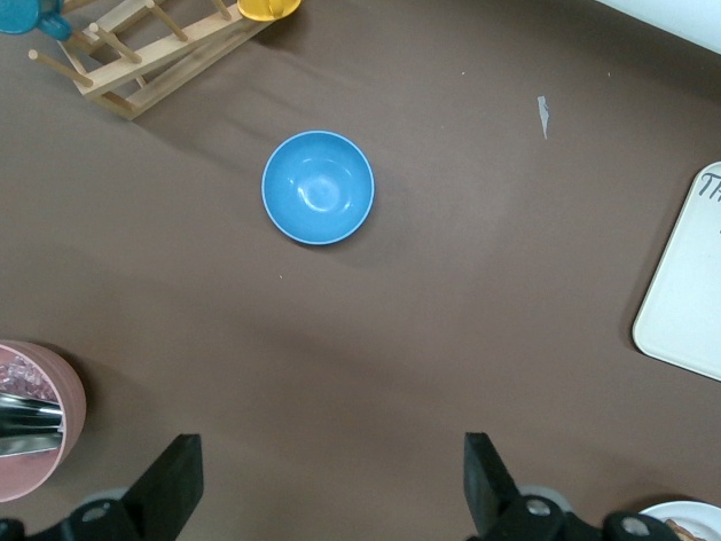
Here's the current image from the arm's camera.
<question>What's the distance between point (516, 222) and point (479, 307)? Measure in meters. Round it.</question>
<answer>0.12</answer>
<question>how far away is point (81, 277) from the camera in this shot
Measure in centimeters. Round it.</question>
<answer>60</answer>
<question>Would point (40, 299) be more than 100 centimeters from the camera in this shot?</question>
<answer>no</answer>
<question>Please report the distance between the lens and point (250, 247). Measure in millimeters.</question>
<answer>589</answer>
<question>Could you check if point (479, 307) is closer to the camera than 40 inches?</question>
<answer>yes</answer>
